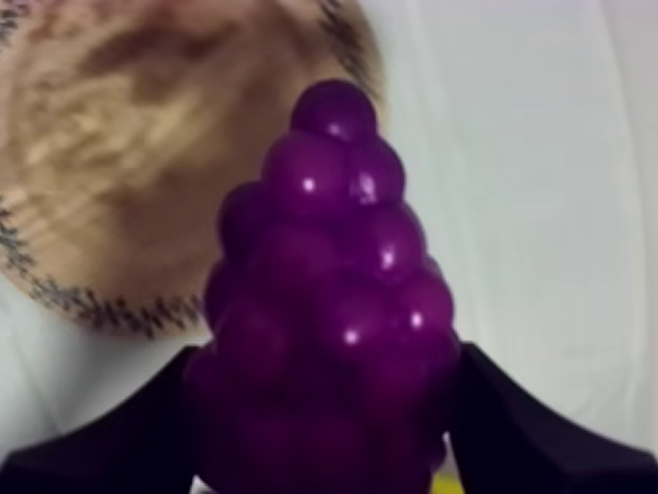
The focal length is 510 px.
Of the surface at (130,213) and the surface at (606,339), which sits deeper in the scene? It's the surface at (606,339).
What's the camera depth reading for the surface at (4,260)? Maybe 11.5 inches.
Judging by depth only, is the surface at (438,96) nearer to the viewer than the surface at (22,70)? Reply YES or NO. NO.
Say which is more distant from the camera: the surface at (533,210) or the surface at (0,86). The surface at (533,210) sits farther back.
